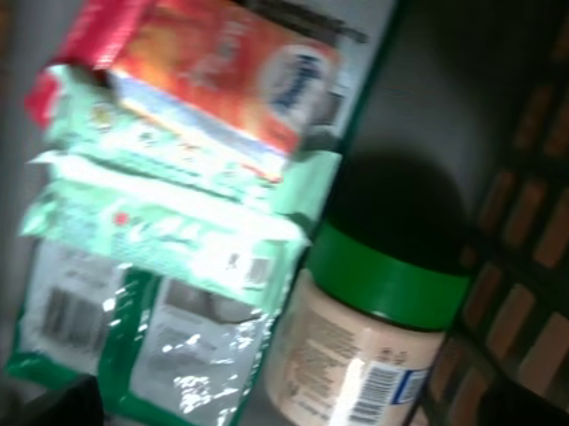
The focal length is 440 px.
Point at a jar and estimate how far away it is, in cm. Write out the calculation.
Pixel: (366, 319)
Opposite edges: (287, 311), (428, 373)
Size in pixels = √((428 - 287)² + (373 - 311)²) = 154 px
True size ≈ 6.3 cm
Distance = focal length × true size / size in pixels = 440 × 6.3 / 154 = 18.0 cm
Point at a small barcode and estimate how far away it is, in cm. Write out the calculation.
Pixel: (77, 319)
Opposite edges: (46, 311), (107, 329)
Size in pixels = √((107 - 46)² + (329 - 311)²) = 64 px
True size ≈ 3.7 cm
Distance = focal length × true size / size in pixels = 440 × 3.7 / 64 = 25.4 cm
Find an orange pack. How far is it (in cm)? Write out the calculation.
Pixel: (219, 73)
Opposite edges: (131, 36), (310, 118)
Size in pixels = √((310 - 131)² + (118 - 36)²) = 197 px
True size ≈ 7.6 cm
Distance = focal length × true size / size in pixels = 440 × 7.6 / 197 = 17.0 cm
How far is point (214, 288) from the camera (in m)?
0.21
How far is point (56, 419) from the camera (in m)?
0.08
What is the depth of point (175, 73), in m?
0.16
